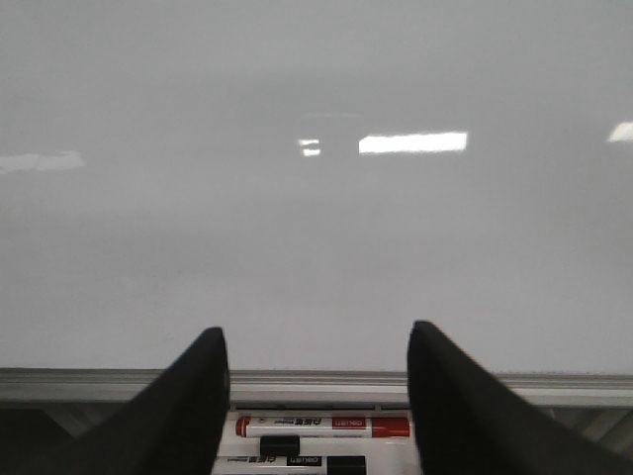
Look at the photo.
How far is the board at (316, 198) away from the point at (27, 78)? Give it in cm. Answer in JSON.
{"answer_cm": 15.7}
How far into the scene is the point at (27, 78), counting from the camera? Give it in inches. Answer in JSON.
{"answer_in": 9.7}
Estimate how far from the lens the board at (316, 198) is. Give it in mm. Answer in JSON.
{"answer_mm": 254}
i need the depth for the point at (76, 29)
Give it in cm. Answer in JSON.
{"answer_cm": 23.8}
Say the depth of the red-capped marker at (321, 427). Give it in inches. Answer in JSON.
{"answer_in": 16.4}
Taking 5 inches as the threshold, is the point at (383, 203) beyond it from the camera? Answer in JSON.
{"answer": true}
